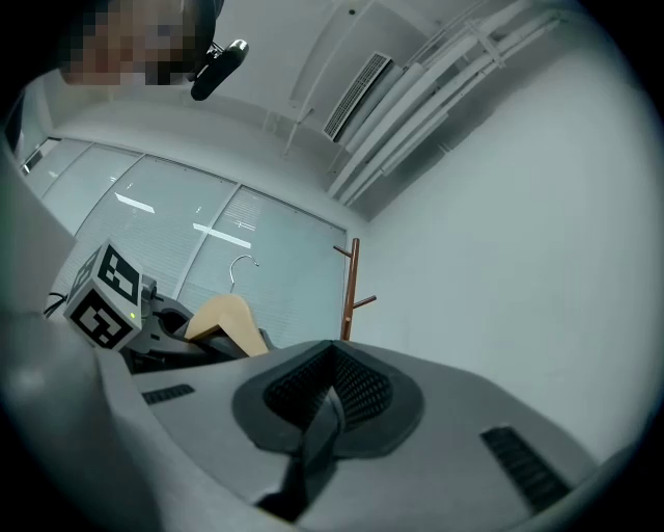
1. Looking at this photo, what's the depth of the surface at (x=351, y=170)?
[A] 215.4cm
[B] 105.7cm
[B] 105.7cm
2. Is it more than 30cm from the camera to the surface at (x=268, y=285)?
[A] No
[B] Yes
[B] Yes
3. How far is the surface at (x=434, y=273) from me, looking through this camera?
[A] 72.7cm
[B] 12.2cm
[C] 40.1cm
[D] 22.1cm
[A] 72.7cm
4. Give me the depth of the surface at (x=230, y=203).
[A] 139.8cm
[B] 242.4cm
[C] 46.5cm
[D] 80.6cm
[D] 80.6cm
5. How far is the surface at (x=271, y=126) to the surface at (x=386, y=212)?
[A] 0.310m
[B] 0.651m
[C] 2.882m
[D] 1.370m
[D] 1.370m
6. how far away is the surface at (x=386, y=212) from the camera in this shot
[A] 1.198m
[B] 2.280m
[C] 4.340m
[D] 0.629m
[A] 1.198m
